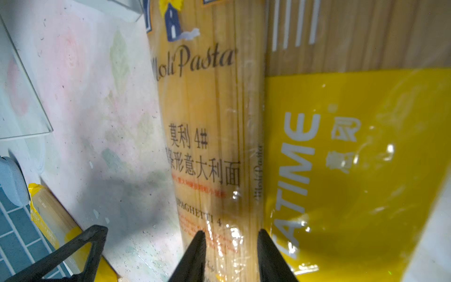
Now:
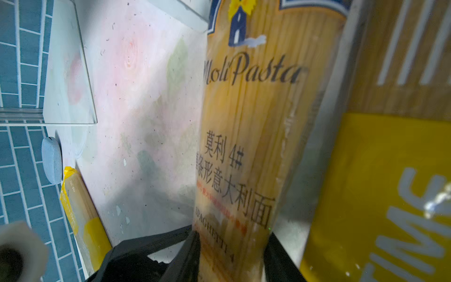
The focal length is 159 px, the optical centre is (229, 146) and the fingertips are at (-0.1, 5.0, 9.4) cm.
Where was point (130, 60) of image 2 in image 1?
[72, 58]
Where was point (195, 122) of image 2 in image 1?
[147, 110]
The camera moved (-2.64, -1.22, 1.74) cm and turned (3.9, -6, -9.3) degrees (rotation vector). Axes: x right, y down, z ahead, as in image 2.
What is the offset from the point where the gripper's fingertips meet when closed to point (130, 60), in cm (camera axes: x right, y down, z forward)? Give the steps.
In image 1: (72, 58)
Lens distortion: small, but non-square pixels can throw off triangulation
Estimated depth ~ 19.8 cm
Right of the camera ~ -12.3 cm
Down from the camera ~ -10.2 cm
From the fingertips = (right, down, depth) - fingertips = (-12.3, -10.2, 19.8) - (-0.1, 5.0, 9.4) = (-12.2, -15.2, 10.4) cm
Between the fingers? no
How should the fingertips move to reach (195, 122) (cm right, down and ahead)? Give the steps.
In image 1: (147, 110)
Lens distortion: small
Corrected for the turn = (147, 110) rotated by (-3.9, 6, 9.3) degrees = (174, 112)
Parallax in x = 174 - 195 = -21 px
Pixels from centre = 174 - 229 = -55 px
Depth = (focal length * move right - pixels from centre * move ahead) / parallax = (159 * (-2.64) - (-55) * 1.74) / (-21) = (-419.76 - (-95.7)) / (-21) = -324.06 / (-21) = 15.4 cm
Right of the camera ~ -3.2 cm
Down from the camera ~ -2.2 cm
From the fingertips = (right, down, depth) - fingertips = (-3.2, -2.2, 15.4) - (-0.1, 5.0, 9.4) = (-3.1, -7.2, 6.0) cm
Between the fingers? no
